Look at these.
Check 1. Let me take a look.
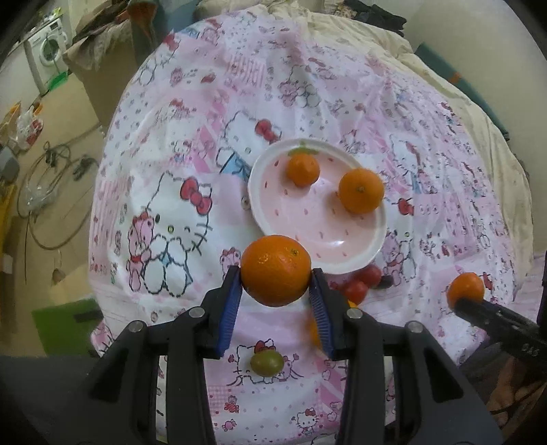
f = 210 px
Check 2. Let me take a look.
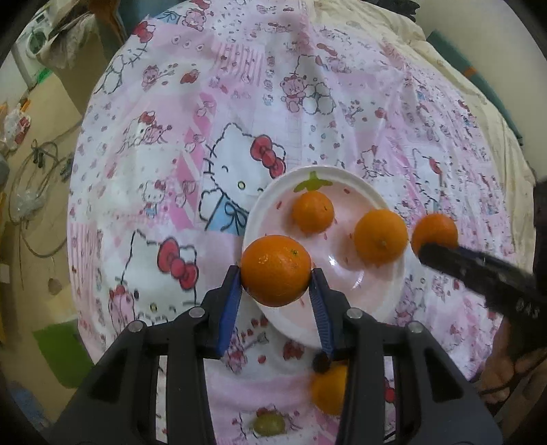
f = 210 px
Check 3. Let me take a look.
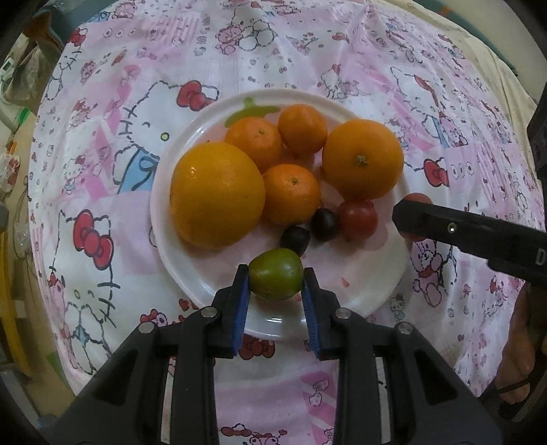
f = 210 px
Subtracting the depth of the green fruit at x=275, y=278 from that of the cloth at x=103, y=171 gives 2.1 centimetres.
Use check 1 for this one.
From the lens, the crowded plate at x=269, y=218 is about 24.7 centimetres away.
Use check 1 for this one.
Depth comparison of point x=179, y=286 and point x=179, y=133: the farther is point x=179, y=133.
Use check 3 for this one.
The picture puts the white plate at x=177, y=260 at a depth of 11.6 centimetres.
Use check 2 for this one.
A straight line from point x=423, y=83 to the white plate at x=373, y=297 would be 61.4 centimetres long.
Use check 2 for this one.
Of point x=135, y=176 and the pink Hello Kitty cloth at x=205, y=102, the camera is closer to point x=135, y=176.
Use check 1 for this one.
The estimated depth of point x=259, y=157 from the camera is 25.8 centimetres.
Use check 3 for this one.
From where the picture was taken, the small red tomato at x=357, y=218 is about 13.9 centimetres away.
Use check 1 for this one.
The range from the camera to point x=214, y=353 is 6.3 centimetres.
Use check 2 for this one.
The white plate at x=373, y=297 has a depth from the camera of 21.8 centimetres.
